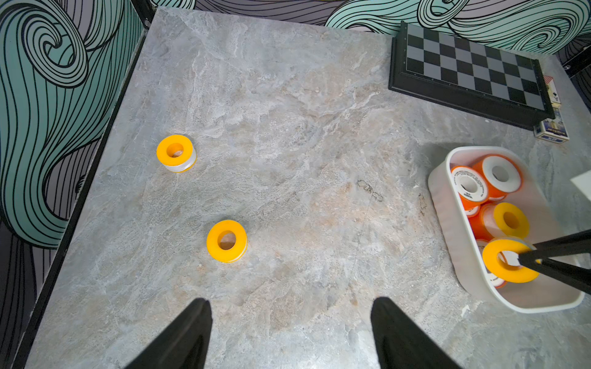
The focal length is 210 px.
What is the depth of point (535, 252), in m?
0.298
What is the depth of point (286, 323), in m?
0.306
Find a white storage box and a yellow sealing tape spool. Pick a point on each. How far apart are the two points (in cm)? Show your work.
White storage box: at (466, 260), depth ≈ 32.3 cm
Yellow sealing tape spool: at (226, 227), depth ≈ 32.9 cm
Difference across the image ≈ 38.1 cm
Depth difference = 32.9 - 32.3 = 0.6 cm
Total distance = √(difference across the image² + depth difference²) = √(38.1² + 0.6²) = 38.1 cm
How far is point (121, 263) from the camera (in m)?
0.320
